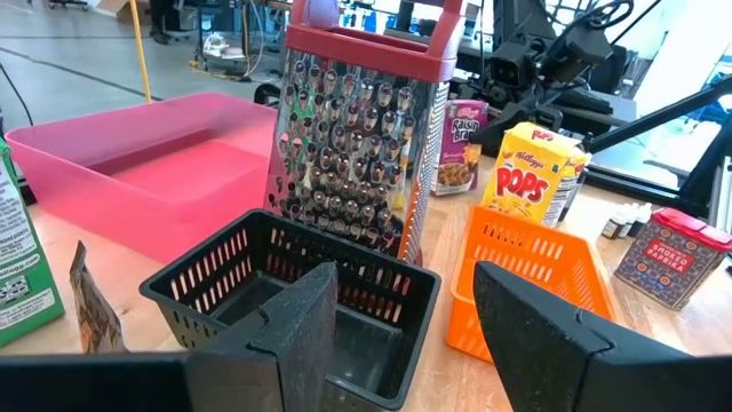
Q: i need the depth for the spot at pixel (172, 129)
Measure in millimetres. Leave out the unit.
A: 453
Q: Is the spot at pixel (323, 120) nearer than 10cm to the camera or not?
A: no
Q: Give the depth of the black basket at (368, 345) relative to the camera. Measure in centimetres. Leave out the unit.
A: 26.8
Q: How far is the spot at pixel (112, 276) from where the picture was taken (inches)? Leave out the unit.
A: 11.1
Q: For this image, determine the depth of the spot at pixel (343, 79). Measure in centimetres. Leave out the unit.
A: 24.2
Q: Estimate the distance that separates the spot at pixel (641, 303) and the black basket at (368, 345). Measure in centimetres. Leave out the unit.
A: 31.4
